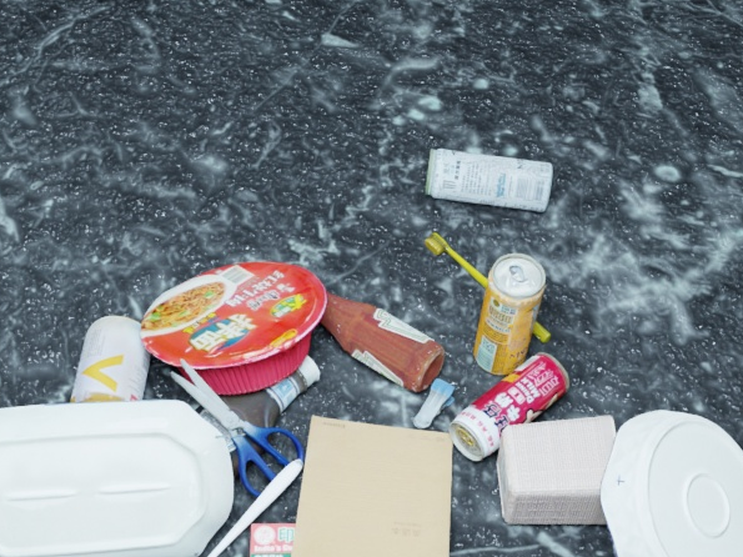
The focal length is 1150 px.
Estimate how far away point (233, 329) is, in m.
1.150
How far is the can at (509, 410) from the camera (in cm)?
119.9
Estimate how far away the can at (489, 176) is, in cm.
135.8
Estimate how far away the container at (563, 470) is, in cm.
114.7
